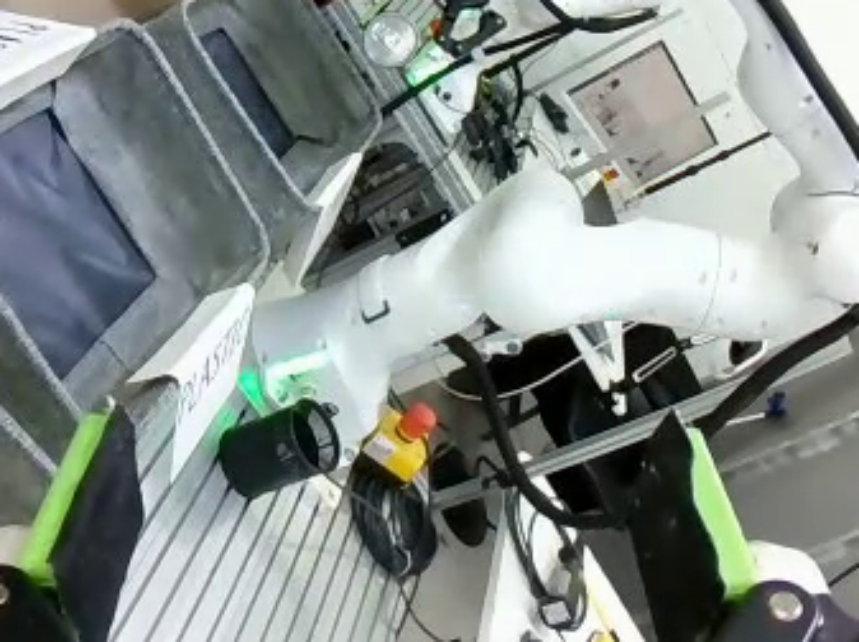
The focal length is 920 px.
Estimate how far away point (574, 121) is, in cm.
273.1
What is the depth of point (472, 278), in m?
0.942
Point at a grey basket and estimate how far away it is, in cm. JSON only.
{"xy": [294, 85], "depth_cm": 103.0}
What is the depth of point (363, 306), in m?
1.015
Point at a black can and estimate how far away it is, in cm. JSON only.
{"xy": [286, 447], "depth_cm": 93.0}
